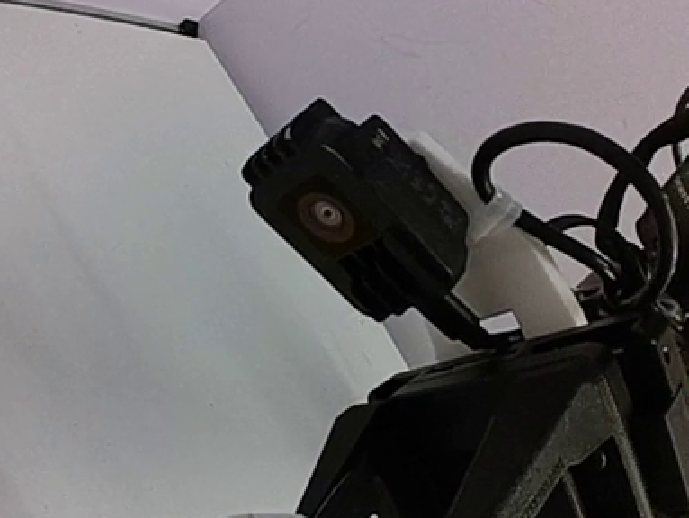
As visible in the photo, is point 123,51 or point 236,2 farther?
point 236,2

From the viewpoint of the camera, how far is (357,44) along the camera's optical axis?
2.419 feet

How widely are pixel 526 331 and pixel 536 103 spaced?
23.21 inches

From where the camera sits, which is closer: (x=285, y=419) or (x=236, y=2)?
(x=285, y=419)

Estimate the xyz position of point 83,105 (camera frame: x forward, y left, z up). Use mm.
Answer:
(481, 220, 135)

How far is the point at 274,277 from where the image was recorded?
0.598 meters

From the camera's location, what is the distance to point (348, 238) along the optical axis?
15.0 cm

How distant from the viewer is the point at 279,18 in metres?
0.760

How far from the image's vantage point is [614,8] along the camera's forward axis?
2.077ft

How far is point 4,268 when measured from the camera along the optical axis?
329 millimetres

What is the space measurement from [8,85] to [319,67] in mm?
427

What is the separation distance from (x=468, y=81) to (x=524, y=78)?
67 millimetres

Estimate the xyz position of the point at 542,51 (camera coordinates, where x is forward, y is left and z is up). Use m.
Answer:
(0.672, -0.234, 0.246)

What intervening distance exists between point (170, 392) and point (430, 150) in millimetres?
304

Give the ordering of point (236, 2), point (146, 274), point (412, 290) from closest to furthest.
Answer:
point (412, 290), point (146, 274), point (236, 2)

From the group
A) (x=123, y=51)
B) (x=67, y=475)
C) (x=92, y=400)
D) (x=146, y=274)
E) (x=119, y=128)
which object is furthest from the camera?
(x=123, y=51)

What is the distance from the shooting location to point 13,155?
0.381 m

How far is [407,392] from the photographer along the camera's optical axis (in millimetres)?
169

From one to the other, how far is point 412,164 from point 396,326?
0.629 metres

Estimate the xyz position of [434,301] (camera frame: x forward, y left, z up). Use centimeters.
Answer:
(16.3, -2.4, -1.1)

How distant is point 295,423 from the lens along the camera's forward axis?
0.498m

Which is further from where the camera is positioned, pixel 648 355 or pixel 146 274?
pixel 146 274

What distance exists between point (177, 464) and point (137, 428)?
0.118 ft
